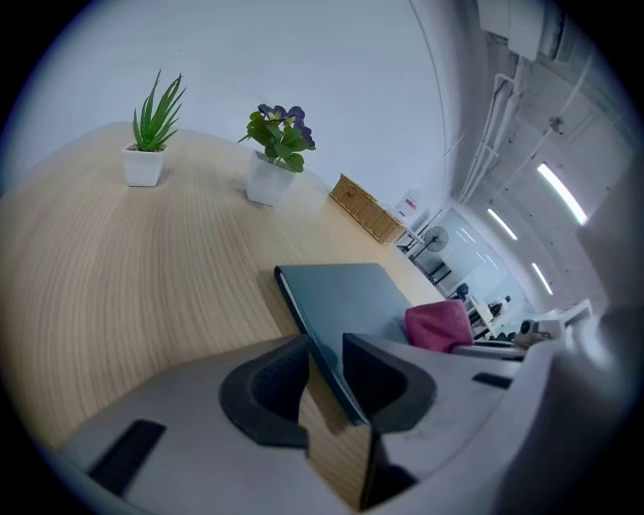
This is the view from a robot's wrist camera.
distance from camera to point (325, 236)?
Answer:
0.28 m
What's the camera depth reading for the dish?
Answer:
I don't see the dish anywhere in the frame.
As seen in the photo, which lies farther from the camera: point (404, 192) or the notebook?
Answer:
point (404, 192)
